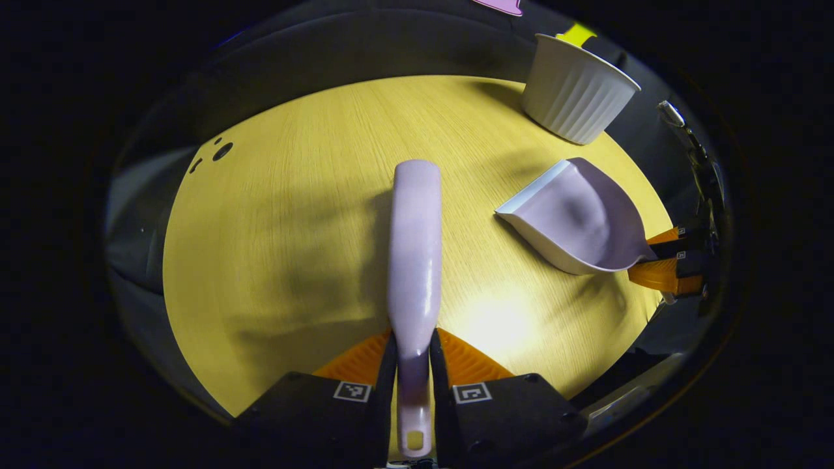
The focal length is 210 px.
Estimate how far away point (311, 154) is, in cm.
23.9
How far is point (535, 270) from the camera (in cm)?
20.5
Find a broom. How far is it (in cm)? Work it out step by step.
Position in the image: (414, 247)
Edges: (388, 308), (439, 310)
Size in the image = sqrt((439 - 388)**2 + (310 - 308)**2) = 51 px
Actual size ~ 3.2 cm
Depth = focal length * actual size / size in the image = 210 * 3.2 / 51 = 13.2 cm
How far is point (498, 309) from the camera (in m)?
0.19
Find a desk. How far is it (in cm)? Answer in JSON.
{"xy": [292, 215], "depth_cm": 20.5}
